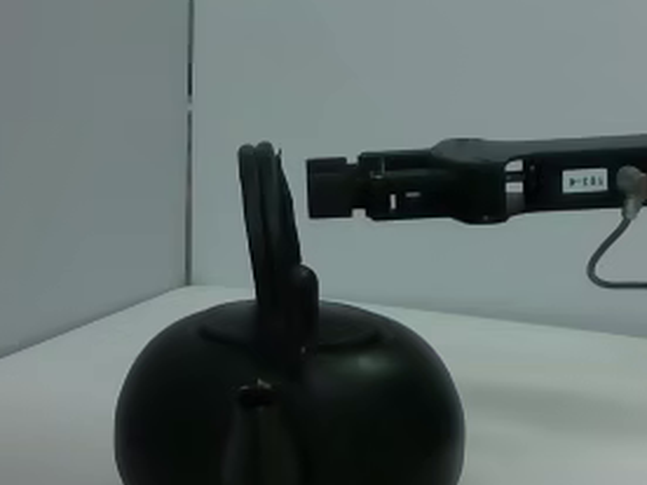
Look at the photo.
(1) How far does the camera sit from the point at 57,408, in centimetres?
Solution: About 71.7 centimetres from the camera.
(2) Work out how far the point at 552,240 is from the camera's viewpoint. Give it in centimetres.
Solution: 90.4 centimetres, roughly.
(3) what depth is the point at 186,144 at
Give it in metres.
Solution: It's 0.980 metres away.
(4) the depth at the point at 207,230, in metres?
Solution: It's 0.994 metres away.
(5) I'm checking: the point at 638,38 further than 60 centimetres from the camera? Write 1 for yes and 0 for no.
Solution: 1
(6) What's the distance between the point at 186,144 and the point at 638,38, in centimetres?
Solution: About 30.8 centimetres.
